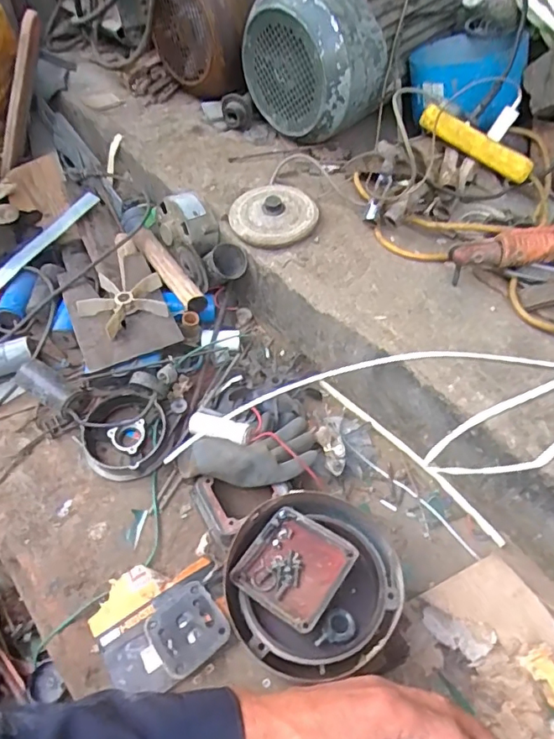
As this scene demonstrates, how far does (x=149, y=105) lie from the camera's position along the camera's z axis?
1183 millimetres

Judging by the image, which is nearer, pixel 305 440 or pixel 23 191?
pixel 305 440

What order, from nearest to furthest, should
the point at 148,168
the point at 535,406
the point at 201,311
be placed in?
the point at 535,406
the point at 201,311
the point at 148,168

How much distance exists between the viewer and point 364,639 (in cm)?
55.8

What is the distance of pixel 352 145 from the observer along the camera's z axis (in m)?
0.990

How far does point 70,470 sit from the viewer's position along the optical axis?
0.772 meters

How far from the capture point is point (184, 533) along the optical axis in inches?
28.00

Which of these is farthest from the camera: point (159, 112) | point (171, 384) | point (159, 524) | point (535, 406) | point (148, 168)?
point (159, 112)

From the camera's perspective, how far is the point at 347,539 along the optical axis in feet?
2.069

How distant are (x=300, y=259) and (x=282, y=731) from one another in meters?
0.641

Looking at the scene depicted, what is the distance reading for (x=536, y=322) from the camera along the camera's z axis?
0.711 metres

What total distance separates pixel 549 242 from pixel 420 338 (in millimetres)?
226

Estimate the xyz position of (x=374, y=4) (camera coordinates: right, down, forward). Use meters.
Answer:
(0.162, -0.606, 0.869)

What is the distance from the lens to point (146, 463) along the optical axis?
75.9 cm

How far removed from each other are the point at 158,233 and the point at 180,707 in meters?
0.799

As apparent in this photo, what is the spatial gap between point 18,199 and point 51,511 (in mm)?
594

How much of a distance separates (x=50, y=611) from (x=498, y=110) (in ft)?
3.256

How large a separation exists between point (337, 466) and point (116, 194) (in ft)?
2.434

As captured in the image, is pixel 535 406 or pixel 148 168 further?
pixel 148 168

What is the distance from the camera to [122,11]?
3.727 feet

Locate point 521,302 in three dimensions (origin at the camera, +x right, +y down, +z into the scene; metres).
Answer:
(0.338, -0.092, 0.722)

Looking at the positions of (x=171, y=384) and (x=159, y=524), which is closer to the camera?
(x=159, y=524)

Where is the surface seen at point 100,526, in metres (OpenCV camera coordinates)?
(-0.242, 0.216, 0.717)
